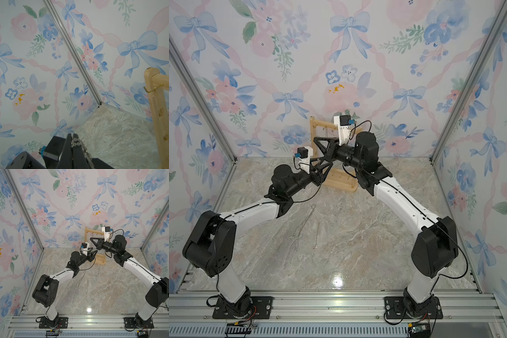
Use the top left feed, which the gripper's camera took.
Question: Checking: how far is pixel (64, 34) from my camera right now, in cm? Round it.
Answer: 63 centimetres

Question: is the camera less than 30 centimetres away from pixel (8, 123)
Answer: no

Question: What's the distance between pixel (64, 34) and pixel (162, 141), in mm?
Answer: 674 millimetres

